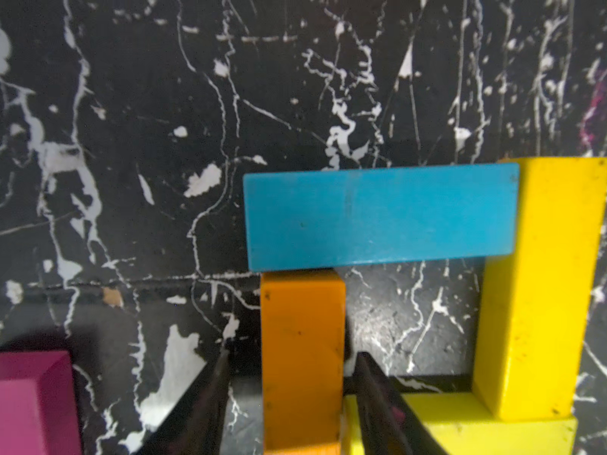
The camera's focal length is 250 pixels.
Where do I need to move, side to side and up and down, to be pointing at the upright yellow block at (x=541, y=284)? Answer: For the TCP to aim directly at the upright yellow block at (x=541, y=284), the required in-plane correction is 84 millimetres right and 31 millimetres up.
Aligning with the yellow base bar at (x=489, y=433). Lateral correction? Vertical correction? Answer: To face the yellow base bar at (x=489, y=433) head-on, the hand should translate 72 millimetres right and 20 millimetres down.
Quick check: the teal block at (x=379, y=217) or the pink block at (x=6, y=405), which is closer to the claw? Answer: When the teal block at (x=379, y=217) and the pink block at (x=6, y=405) are compared by distance to the fingertips, the closer is the teal block.
In this image, how far are the gripper's fingertips from the orange block at (x=303, y=354)? Answer: The orange block at (x=303, y=354) is located 13 millimetres from the end effector's fingertips.
Forward distance along the approach axis, fingertips to the upright yellow block at (x=541, y=284)? Answer: Measured along the approach axis, the fingertips are short of the upright yellow block at (x=541, y=284) by 6 millimetres.
